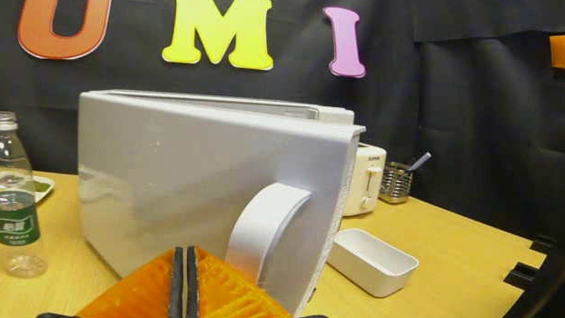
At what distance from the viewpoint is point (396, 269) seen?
360 mm

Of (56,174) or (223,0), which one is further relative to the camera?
(223,0)

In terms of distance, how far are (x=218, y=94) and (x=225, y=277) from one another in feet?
2.507

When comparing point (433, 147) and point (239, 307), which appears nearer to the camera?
point (239, 307)

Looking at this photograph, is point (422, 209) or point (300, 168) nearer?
point (300, 168)

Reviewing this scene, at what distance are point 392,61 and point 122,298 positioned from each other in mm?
1171

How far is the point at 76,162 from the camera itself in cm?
62.9

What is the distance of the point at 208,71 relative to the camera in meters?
0.784

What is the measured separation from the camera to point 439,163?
3.454 feet

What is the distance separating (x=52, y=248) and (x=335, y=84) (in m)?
0.918

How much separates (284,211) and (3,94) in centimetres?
81.8

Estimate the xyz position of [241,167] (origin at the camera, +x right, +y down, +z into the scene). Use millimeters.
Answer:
(-22, 5, 153)

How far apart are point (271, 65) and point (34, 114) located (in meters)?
0.723

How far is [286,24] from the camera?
2.843ft

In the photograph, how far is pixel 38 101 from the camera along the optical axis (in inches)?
21.25

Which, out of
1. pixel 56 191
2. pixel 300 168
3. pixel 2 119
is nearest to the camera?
pixel 300 168

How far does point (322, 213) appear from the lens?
134mm

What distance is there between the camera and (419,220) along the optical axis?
0.604 m

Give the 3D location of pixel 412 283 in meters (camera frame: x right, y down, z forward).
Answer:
(0.200, 0.203, 0.353)

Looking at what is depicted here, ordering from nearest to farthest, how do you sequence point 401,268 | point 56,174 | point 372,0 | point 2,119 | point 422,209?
1. point 2,119
2. point 401,268
3. point 56,174
4. point 422,209
5. point 372,0

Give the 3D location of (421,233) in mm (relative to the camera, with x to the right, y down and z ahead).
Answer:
(295, 176, 537)

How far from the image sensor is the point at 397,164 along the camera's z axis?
29.07 inches

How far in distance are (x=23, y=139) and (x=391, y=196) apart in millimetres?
975
